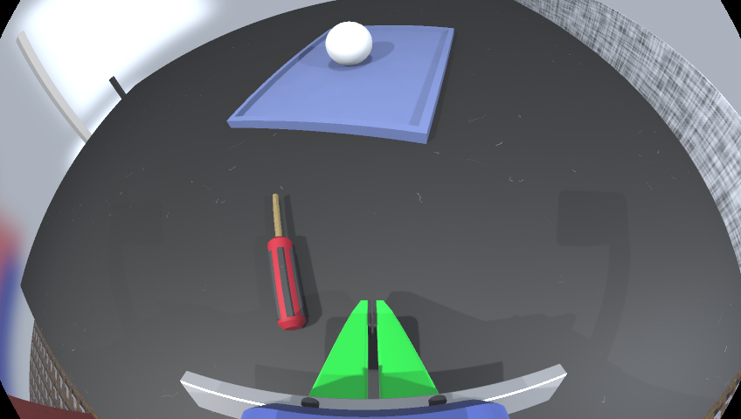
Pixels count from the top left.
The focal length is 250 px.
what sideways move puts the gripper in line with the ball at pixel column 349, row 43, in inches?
It comes to 0.9 in left.

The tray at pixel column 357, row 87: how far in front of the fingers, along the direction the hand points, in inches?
6.8 in forward.

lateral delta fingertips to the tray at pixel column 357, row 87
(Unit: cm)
Maybe 1.3 cm left.

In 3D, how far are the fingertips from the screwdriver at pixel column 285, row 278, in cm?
Distance is 4.9 cm.

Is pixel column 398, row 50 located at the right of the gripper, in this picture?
yes

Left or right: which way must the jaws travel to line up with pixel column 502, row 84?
Right, no doubt.

